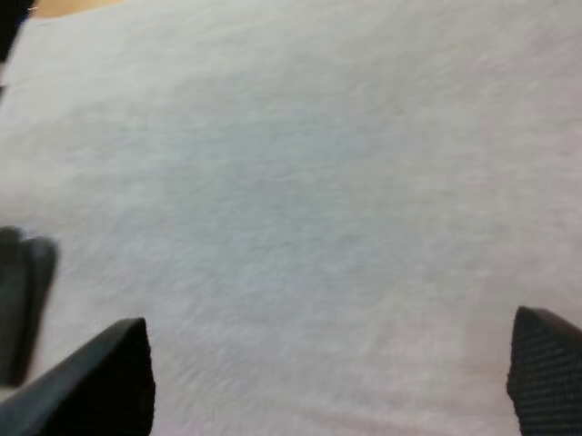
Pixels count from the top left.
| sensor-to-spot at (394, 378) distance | 38.0 cm |
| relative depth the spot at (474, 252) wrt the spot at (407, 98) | -7.3 cm |
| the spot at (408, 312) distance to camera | 39.3 cm |
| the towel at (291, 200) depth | 47.4 cm |
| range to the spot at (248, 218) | 48.5 cm |
